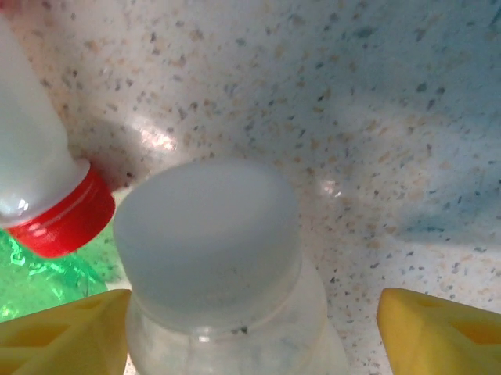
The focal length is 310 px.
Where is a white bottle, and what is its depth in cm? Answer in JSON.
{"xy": [228, 300], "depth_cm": 8.5}
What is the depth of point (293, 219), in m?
0.105
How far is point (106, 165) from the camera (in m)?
0.108
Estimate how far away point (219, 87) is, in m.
0.086
